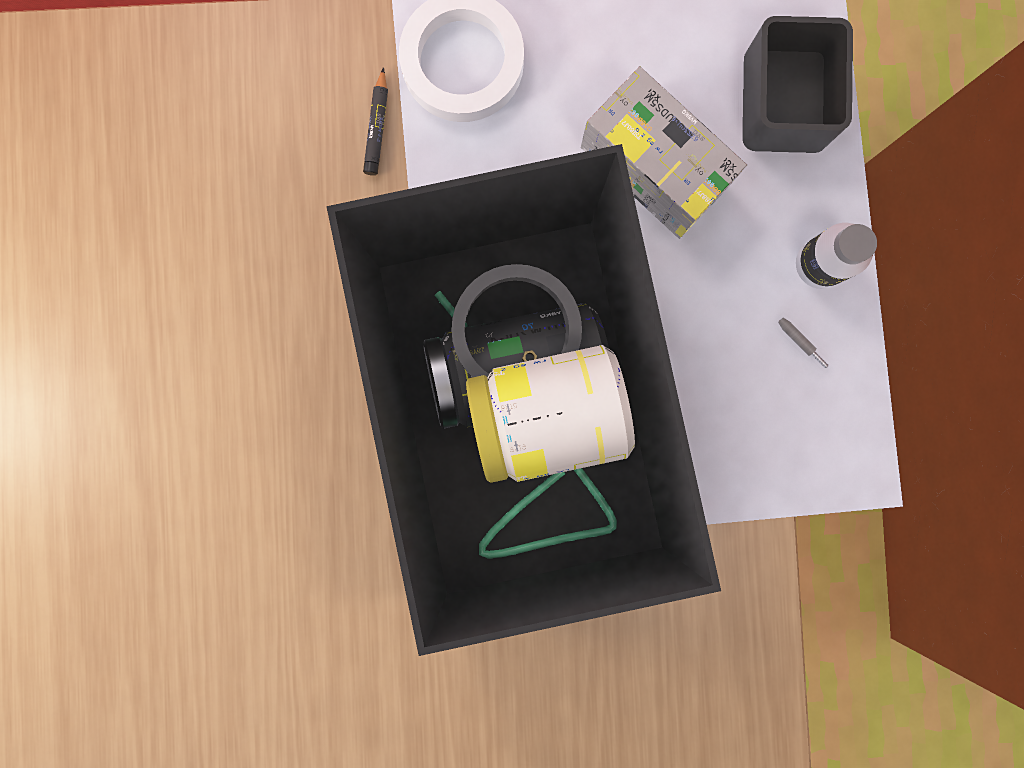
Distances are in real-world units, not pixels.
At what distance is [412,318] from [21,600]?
0.419 meters

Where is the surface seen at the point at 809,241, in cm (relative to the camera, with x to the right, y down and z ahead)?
(25.7, -12.3, 84.9)

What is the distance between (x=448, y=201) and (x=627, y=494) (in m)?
0.315

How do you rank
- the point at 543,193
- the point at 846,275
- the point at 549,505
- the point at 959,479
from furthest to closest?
the point at 959,479, the point at 549,505, the point at 846,275, the point at 543,193

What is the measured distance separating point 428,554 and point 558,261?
281 millimetres

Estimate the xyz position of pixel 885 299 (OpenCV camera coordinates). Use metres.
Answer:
(0.582, -0.132, 1.535)

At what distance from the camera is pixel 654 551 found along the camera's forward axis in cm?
84.0

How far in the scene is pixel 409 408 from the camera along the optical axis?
2.822 feet

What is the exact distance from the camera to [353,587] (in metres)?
0.855

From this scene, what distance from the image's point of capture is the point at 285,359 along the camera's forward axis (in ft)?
2.841

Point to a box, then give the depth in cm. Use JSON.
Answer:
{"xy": [663, 151], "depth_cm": 79.9}

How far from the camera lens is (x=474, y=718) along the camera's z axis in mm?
849

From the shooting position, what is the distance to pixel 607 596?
0.677 meters

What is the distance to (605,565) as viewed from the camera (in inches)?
32.27

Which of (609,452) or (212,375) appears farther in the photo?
(212,375)

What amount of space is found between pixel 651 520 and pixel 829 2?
0.489 metres

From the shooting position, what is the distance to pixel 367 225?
0.706 meters

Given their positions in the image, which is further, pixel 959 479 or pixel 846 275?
pixel 959 479
